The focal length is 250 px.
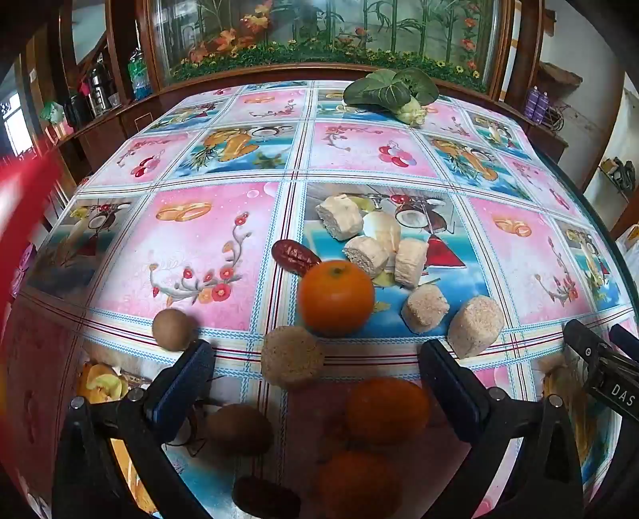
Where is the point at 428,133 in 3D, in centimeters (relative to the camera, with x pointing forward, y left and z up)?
(28.4, -15.7, 19.3)

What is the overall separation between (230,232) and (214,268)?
0.031m

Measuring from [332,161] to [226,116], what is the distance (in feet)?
0.751

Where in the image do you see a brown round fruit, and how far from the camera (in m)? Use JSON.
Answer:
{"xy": [173, 329], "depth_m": 0.103}

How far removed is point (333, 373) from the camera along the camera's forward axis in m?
0.109

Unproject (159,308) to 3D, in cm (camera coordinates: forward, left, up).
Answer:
(12.6, 9.5, -2.3)

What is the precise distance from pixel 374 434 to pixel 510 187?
11.81 inches

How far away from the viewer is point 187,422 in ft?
0.293

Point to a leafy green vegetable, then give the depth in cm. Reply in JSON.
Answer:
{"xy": [393, 94], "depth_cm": 27.1}

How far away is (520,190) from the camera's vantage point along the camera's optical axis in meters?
0.218

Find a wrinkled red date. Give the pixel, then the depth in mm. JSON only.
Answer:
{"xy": [294, 256], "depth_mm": 136}

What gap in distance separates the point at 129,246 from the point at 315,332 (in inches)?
6.38

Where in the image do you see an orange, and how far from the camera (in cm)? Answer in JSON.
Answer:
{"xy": [335, 297], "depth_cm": 10.0}

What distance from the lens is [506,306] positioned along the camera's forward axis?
0.127m

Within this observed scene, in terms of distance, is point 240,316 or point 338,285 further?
point 240,316

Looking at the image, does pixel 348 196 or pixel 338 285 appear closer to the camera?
pixel 338 285

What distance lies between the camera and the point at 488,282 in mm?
138

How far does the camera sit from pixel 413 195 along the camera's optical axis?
18.7 centimetres

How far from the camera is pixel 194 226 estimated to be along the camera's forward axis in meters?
0.166

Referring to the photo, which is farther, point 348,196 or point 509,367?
point 348,196

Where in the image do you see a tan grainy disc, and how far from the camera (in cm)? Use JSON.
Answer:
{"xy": [292, 361], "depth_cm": 9.6}

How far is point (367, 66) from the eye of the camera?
84.5cm
